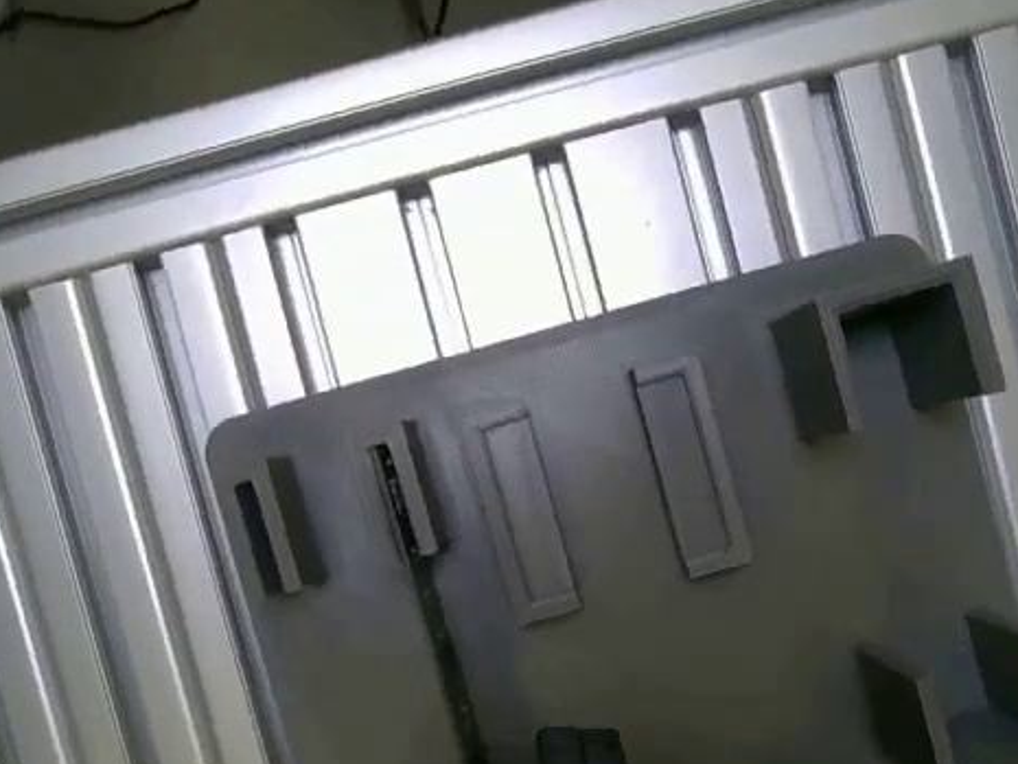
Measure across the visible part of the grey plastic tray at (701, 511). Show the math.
True size ≈ 20.6 cm
Edge pixels: (288, 739), (1004, 559)
Size in pixels = √((1004 − 288)² + (739 − 559)²) = 738 px
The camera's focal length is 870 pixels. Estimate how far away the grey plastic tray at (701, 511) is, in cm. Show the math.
Depth = focal length × true size ÷ size in pixels = 870 × 20.6 ÷ 738 = 24.3 cm
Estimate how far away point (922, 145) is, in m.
0.242
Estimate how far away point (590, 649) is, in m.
0.239
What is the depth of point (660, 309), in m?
0.237
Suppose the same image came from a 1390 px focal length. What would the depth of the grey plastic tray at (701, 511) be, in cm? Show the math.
Depth = focal length × true size ÷ size in pixels = 1390 × 20.6 ÷ 738 = 38.8 cm
